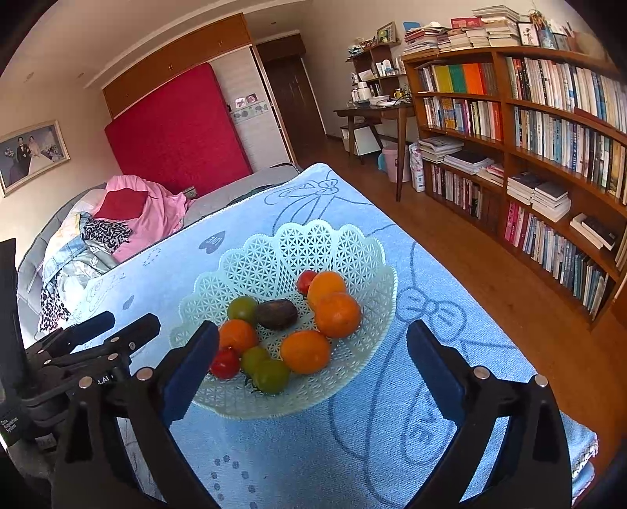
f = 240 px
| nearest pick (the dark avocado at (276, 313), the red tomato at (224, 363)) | red tomato |
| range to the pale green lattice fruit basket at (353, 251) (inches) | 10 |
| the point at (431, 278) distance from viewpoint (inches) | 9 |
